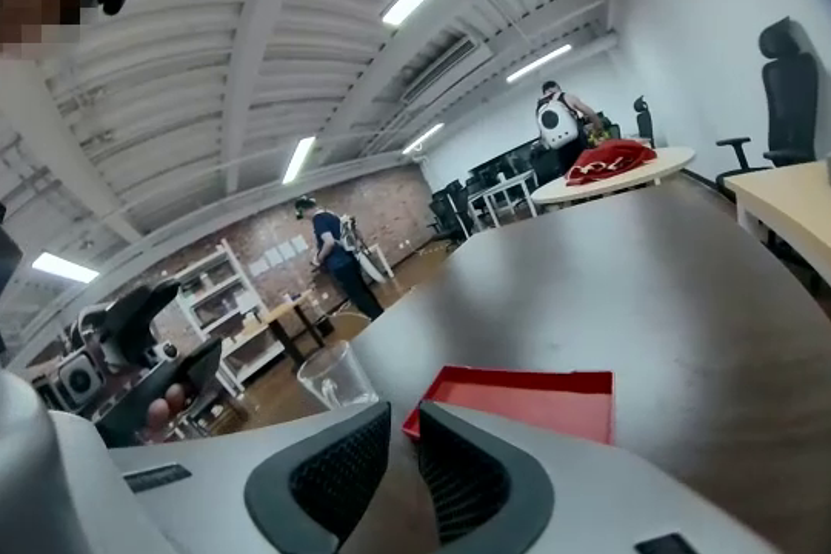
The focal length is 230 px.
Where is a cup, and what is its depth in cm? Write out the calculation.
Pixel: (331, 374)
Endpoints: (314, 395), (361, 368)
Size in the image = √((361 - 314)² + (395 - 368)²) = 54 px
Actual size ≈ 7.4 cm
Distance from the camera = focal length · actual size / size in the image = 230 · 7.4 / 54 = 31.5 cm
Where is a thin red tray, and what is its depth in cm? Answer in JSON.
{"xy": [573, 402], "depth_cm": 19.9}
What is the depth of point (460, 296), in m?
0.574
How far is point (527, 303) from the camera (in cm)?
40.4
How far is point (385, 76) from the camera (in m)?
2.472
